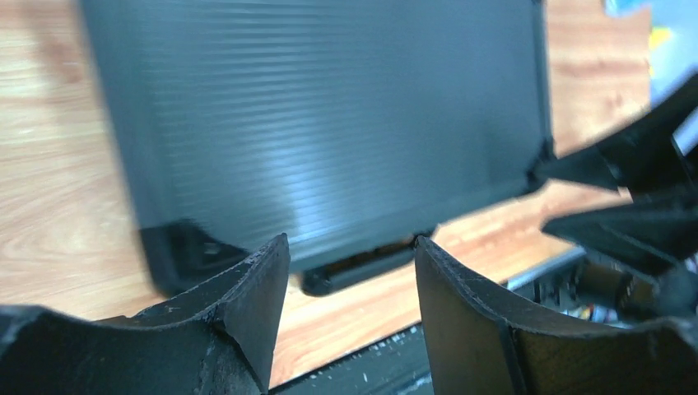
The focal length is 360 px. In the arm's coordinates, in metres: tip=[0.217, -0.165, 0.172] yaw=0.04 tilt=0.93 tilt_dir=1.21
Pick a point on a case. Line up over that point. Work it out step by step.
Case: at (329, 107)
Spot straight below the gripper: (301, 224)
Error right in the image ≈ 0.018 m
Error up in the image ≈ 0.068 m
Image right, in the arm's axes = (cos(yaw), sin(yaw)) = (cos(0.04), sin(0.04)) = (0.999, 0.040)
Image up, in the arm's axes = (-sin(yaw), cos(yaw)) = (-0.040, 0.999)
Move = error right × image right + error up × image up = 0.018 × (0.999, 0.040) + 0.068 × (-0.040, 0.999) = (0.015, 0.069) m
Target = tip + move = (0.217, -0.165) + (0.015, 0.069) = (0.232, -0.096) m
Length of the move = √(0.015² + 0.069²) = 0.071 m
Lined up to begin with (within 0.02 m)? 0.071 ≥ 0.02, so no
